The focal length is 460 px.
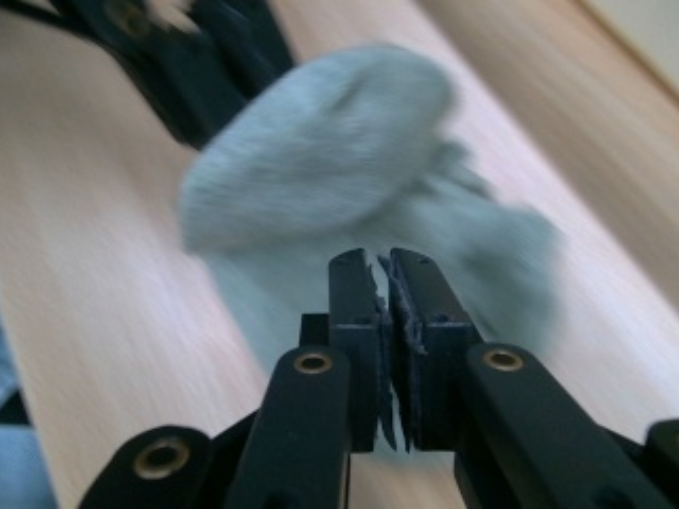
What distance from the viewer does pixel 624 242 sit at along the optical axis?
0.429 feet

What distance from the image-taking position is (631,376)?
0.121 m

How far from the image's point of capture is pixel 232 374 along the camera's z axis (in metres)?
0.133

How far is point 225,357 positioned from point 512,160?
105mm

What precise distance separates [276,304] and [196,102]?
52 millimetres

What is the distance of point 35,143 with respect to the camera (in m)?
0.164

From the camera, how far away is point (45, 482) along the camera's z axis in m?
0.161

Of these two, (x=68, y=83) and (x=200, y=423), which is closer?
(x=200, y=423)

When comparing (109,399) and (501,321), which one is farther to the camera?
(109,399)

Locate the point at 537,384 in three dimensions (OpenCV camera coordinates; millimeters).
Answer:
(26, 17, 60)

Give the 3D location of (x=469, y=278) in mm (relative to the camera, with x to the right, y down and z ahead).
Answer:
(34, 6, 118)

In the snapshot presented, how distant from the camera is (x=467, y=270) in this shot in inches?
4.67

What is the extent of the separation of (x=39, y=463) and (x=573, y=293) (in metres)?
0.189

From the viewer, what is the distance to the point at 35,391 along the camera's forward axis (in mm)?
140

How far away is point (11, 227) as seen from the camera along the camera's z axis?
156 millimetres

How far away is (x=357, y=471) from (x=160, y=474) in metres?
0.081

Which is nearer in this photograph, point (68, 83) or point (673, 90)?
point (673, 90)
